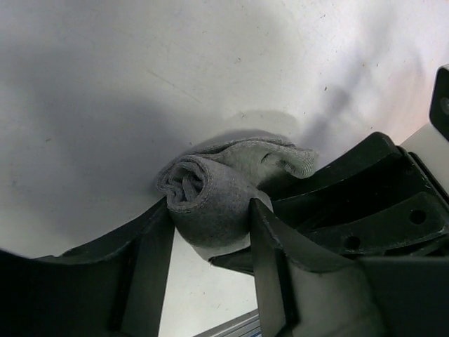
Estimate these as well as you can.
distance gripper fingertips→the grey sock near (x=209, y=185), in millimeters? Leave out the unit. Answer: 25
